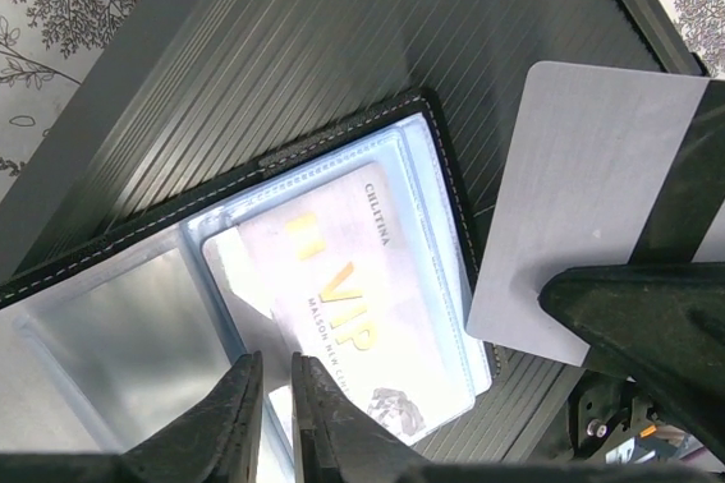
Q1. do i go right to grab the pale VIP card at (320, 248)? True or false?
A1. True.

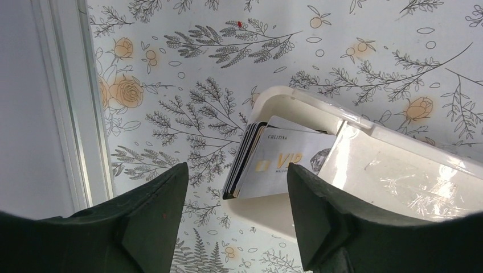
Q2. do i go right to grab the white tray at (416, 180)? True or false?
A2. True.

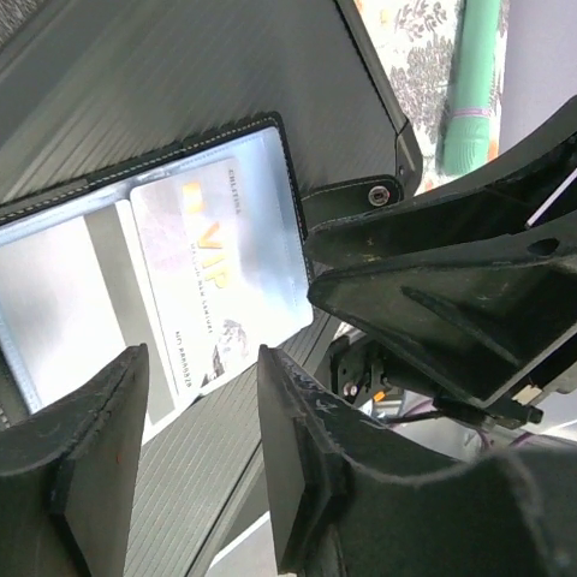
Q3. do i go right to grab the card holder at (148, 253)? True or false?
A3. False.

